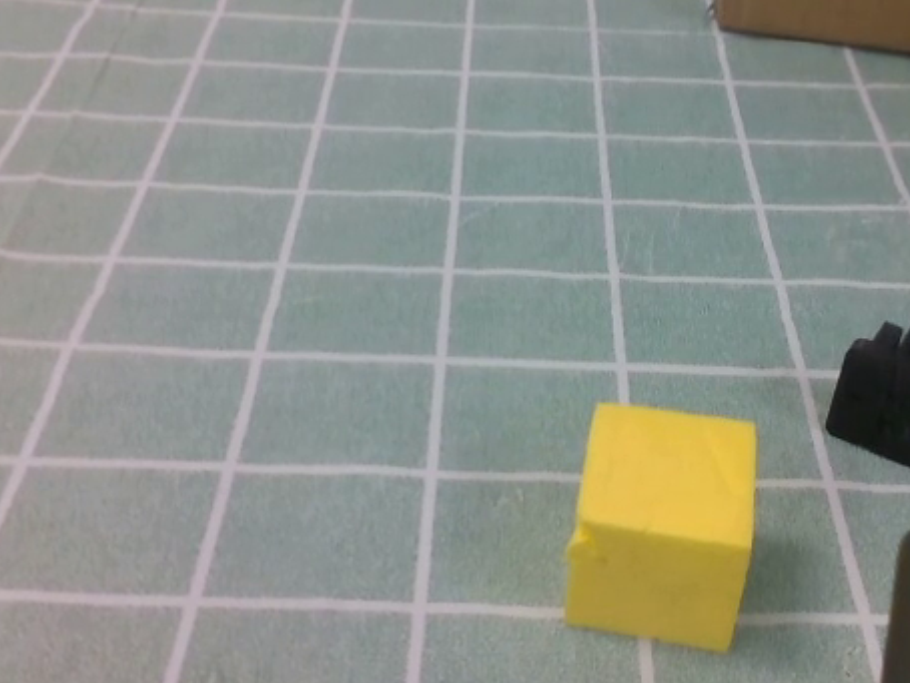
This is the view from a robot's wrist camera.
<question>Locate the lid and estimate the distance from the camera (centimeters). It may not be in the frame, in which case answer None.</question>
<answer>None</answer>
<question>Does this frame include the yellow cube?</question>
<answer>Yes</answer>
